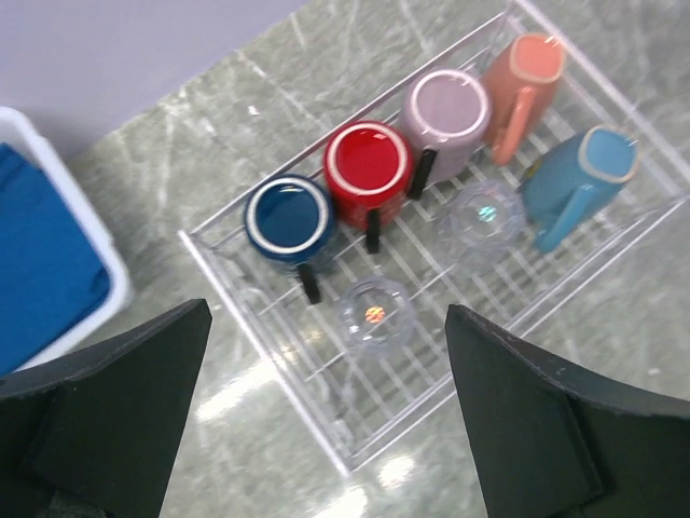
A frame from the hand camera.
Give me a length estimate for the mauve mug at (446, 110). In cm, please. 10.8 centimetres
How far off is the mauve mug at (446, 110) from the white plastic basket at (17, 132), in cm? 44.1 centimetres
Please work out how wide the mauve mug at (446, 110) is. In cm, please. 7.2 centimetres
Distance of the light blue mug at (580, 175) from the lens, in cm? 36.7 centimetres
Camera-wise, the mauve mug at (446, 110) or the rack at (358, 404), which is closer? the mauve mug
